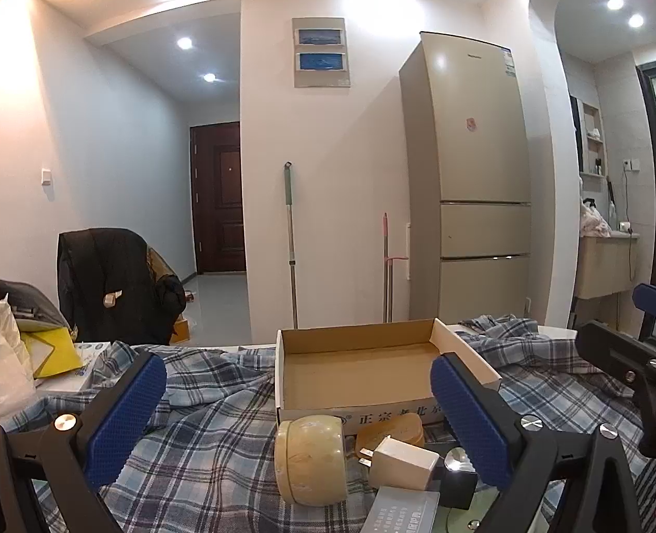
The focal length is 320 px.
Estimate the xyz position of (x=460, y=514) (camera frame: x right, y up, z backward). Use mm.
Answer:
(105, -186, -172)

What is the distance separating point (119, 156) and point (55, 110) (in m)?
0.940

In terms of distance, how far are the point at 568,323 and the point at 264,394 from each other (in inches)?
80.77

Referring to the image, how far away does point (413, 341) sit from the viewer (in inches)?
18.37

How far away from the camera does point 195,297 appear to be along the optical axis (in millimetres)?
3224

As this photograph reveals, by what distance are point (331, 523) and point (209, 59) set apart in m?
3.400

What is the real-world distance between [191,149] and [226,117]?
692 mm

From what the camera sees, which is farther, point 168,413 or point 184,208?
point 184,208

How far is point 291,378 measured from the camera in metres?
0.386

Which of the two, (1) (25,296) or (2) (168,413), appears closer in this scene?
(2) (168,413)

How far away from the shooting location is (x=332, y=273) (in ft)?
5.889

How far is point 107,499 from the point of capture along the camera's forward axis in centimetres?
15.8

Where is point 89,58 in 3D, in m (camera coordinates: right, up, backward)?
(-1.773, 1.598, -1.518)

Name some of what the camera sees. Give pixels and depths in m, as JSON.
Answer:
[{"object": "cream jar", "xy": [311, 462], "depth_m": 0.180}, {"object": "plaid cloth", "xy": [206, 482], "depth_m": 0.209}, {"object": "white plug", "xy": [404, 464], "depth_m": 0.196}]

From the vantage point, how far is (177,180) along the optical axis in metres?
3.678

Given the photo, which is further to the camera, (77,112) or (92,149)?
(92,149)

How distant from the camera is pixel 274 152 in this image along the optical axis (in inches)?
65.72

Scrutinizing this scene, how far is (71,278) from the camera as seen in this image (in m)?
1.093
